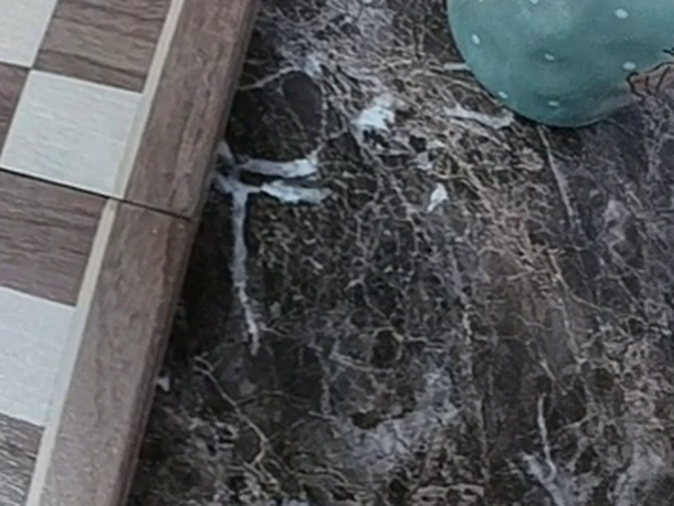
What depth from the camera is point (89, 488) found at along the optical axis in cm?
13.5

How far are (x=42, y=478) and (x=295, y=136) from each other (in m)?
0.117

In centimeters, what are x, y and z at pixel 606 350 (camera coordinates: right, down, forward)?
(8.9, 3.2, 19.9)

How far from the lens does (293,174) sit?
0.186 metres

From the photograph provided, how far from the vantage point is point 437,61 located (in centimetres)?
20.2

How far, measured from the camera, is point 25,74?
146 mm

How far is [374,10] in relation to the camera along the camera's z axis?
0.660 ft

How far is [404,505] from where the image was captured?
0.582 feet

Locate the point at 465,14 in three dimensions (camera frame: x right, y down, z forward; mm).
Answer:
(42, -72, 189)

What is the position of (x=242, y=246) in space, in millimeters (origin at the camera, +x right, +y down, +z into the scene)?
(-26, -2, 180)

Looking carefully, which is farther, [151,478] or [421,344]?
[421,344]

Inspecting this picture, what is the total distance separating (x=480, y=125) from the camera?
0.662 feet

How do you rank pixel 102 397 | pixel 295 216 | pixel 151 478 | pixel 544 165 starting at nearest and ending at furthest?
pixel 102 397, pixel 151 478, pixel 295 216, pixel 544 165

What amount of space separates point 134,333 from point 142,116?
0.173 ft

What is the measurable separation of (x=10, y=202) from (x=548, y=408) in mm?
164

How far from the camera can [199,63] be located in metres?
0.155

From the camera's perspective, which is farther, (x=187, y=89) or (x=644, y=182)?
(x=644, y=182)

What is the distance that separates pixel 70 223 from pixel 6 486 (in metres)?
0.065

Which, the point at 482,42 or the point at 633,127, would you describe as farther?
the point at 633,127

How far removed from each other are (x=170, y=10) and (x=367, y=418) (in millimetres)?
123

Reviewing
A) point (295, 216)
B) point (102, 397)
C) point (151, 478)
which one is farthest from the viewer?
point (295, 216)

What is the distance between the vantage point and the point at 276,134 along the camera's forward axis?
186 millimetres

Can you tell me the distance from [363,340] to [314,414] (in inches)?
0.97
